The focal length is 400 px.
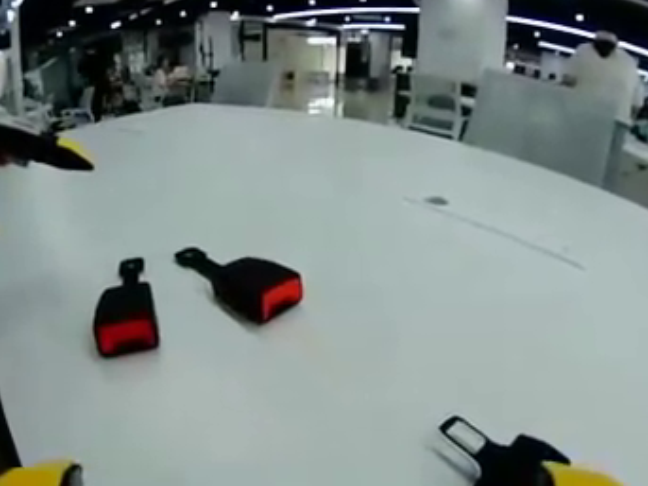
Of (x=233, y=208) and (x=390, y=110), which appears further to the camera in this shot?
(x=390, y=110)

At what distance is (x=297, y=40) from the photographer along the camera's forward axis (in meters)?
5.893

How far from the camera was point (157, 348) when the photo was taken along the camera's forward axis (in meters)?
0.279

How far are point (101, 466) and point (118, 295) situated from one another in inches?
5.77

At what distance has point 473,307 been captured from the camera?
0.357 m

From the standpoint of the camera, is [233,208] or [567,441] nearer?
[567,441]

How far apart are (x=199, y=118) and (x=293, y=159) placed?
0.781 meters

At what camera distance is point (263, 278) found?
0.320m

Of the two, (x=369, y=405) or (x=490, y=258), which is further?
(x=490, y=258)

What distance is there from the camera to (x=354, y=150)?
36.45 inches

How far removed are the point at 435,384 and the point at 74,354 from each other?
27.9 centimetres

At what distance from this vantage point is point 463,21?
14.128 feet

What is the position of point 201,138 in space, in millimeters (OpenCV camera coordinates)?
(-327, -290, 1030)

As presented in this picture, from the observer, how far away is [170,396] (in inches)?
9.33

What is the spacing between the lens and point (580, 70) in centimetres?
174.1

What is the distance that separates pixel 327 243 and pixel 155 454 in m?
0.312

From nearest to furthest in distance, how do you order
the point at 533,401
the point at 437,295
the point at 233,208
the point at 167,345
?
the point at 533,401
the point at 167,345
the point at 437,295
the point at 233,208

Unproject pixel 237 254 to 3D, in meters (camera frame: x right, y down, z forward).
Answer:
(-0.093, 0.011, 0.425)

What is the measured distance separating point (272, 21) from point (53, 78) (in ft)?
12.077

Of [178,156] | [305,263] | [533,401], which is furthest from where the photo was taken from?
[178,156]

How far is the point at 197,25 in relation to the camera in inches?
229.42

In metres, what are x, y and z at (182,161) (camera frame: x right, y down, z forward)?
(-0.296, -0.179, 0.802)

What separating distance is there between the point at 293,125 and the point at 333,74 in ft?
17.252
